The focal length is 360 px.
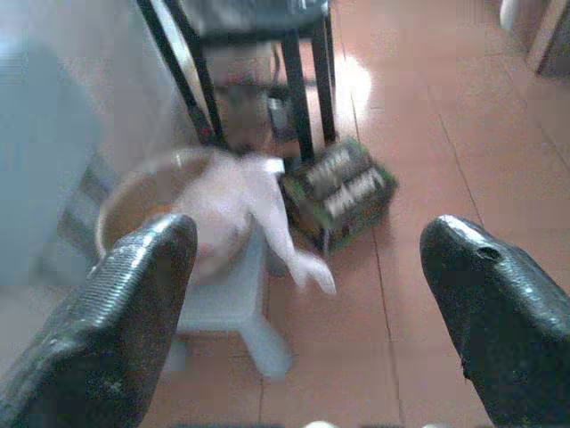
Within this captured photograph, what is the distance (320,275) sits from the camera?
692 millimetres

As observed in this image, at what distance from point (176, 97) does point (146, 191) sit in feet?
1.47

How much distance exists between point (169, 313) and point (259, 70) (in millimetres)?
1089

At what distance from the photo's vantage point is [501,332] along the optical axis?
0.222 ft

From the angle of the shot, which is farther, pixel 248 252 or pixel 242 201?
pixel 248 252

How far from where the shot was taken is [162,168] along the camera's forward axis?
667 millimetres

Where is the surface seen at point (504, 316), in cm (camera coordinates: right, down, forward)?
(4.0, 1.9, 6.7)

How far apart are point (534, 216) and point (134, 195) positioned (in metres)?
0.93

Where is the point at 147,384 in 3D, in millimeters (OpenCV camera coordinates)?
(-28, 33, 71)

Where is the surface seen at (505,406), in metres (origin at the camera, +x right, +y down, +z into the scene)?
(0.041, 0.036, 0.068)

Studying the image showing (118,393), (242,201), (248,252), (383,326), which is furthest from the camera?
(383,326)

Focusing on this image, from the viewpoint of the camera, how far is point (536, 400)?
62 mm

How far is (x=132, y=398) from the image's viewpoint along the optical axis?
0.215ft

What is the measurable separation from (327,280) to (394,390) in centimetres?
27.5

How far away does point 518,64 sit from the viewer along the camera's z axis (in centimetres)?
126.4

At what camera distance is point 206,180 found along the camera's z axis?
0.57 meters

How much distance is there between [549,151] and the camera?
101.6 cm

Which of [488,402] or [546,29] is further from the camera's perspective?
[546,29]

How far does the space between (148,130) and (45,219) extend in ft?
1.33

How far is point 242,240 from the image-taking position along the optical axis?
1.786ft

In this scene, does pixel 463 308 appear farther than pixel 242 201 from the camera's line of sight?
No

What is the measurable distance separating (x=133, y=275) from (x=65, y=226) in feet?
1.90

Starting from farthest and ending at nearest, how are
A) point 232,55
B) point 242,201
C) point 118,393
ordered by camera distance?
point 232,55 > point 242,201 > point 118,393
